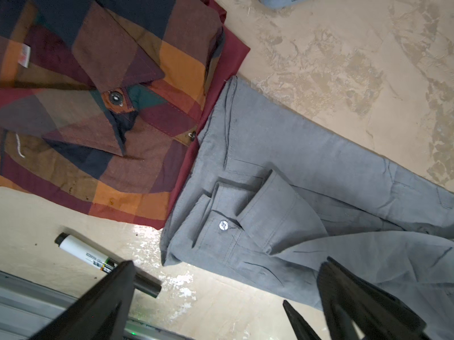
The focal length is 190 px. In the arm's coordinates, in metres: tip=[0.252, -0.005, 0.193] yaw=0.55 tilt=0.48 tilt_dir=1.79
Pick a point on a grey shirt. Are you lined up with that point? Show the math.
Grey shirt: at (290, 197)
Going straight down, the gripper lands at: (203, 203)
Error right in the picture ≈ 0.120 m
Error up in the picture ≈ 0.005 m
Picture right, in the arm's axes = (cos(yaw), sin(yaw)) = (cos(0.55), sin(0.55)) = (0.853, 0.523)
Picture up, in the arm's axes = (-sin(yaw), cos(yaw)) = (-0.523, 0.853)
Move = error right × picture right + error up × picture up = 0.120 × (0.853, 0.523) + 0.005 × (-0.523, 0.853) = (0.100, 0.067) m
Target = tip + move = (0.252, -0.005) + (0.100, 0.067) = (0.352, 0.062) m
Length of the move = √(0.100² + 0.067²) = 0.120 m
Lined up (within 0.02 m)? 0.120 ≥ 0.02, so no
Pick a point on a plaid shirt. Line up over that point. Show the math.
Plaid shirt: at (95, 116)
Going straight down, the gripper lands at: (203, 203)
Error right in the picture ≈ -0.112 m
Error up in the picture ≈ 0.096 m
Picture right, in the arm's axes = (cos(yaw), sin(yaw)) = (cos(0.55), sin(0.55)) = (0.853, 0.523)
Picture up, in the arm's axes = (-sin(yaw), cos(yaw)) = (-0.523, 0.853)
Move = error right × picture right + error up × picture up = -0.112 × (0.853, 0.523) + 0.096 × (-0.523, 0.853) = (-0.146, 0.023) m
Target = tip + move = (0.252, -0.005) + (-0.146, 0.023) = (0.106, 0.018) m
Length of the move = √((-0.146)² + 0.023²) = 0.148 m
Already lined up (within 0.02 m)? 0.148 ≥ 0.02, so no
